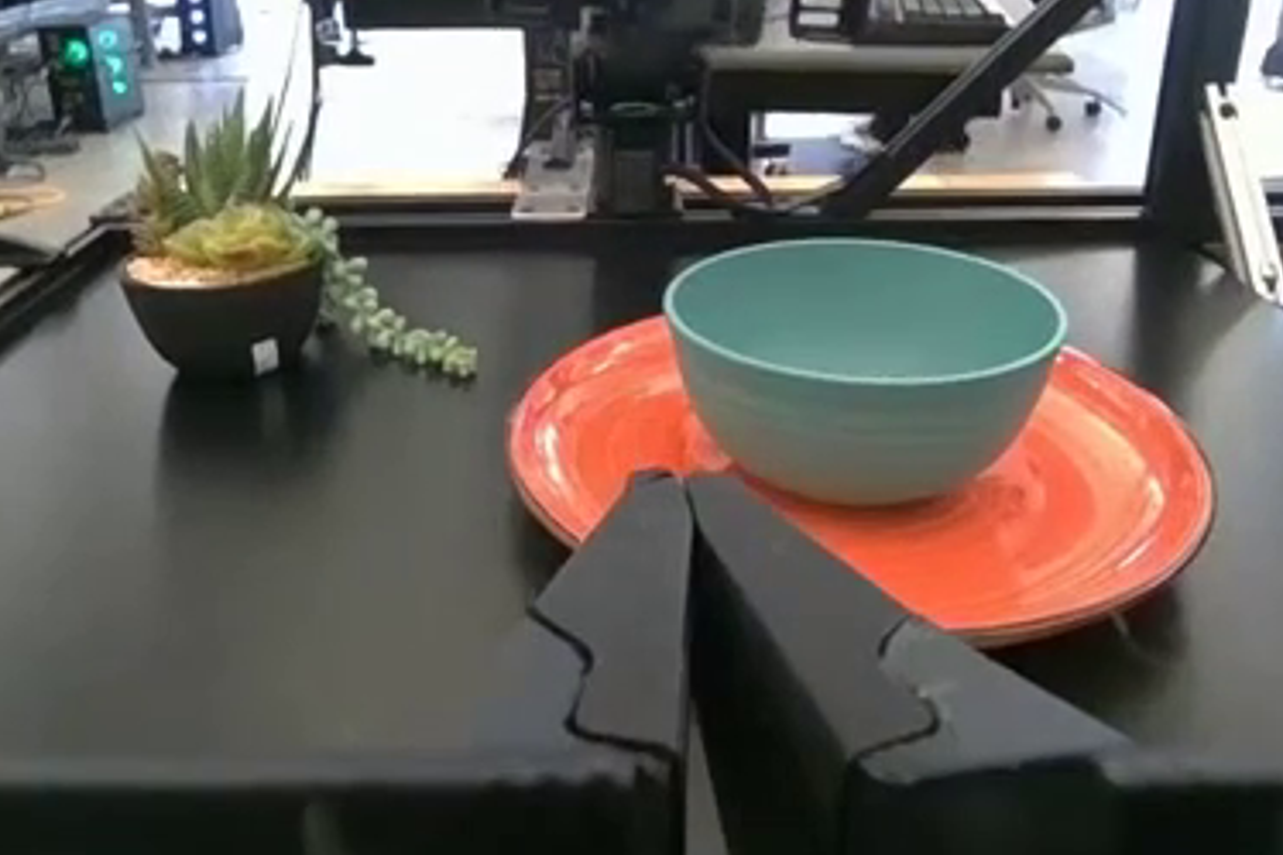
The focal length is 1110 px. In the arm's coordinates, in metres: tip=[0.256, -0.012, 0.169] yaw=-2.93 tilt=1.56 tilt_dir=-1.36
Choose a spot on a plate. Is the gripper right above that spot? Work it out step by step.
Plate: pixel (1044, 513)
Where the gripper would land: below the picture
Error right in the picture ≈ 0.156 m
Error up in the picture ≈ 0.272 m
Picture right, in the arm's axes = (cos(yaw), sin(yaw)) = (cos(-2.93), sin(-2.93)) = (-0.978, -0.210)
Picture up, in the arm's axes = (-sin(yaw), cos(yaw)) = (0.210, -0.978)
Move = error right × picture right + error up × picture up = 0.156 × (-0.978, -0.210) + 0.272 × (0.210, -0.978) = (-0.095, -0.299) m
New position = tip + move = (0.256, -0.012) + (-0.095, -0.299) = (0.161, -0.311) m
Length of the move = √((-0.095)² + (-0.299)²) = 0.314 m
Lined up (within 0.02 m)? 0.314 ≥ 0.02, so no
